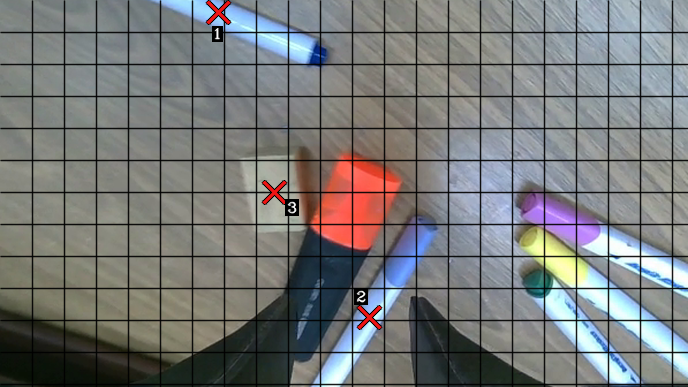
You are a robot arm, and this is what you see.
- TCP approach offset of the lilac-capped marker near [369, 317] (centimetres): 2.8
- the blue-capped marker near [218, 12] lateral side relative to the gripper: left
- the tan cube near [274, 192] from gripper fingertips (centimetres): 6.0
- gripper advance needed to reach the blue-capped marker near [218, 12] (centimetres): 7.9
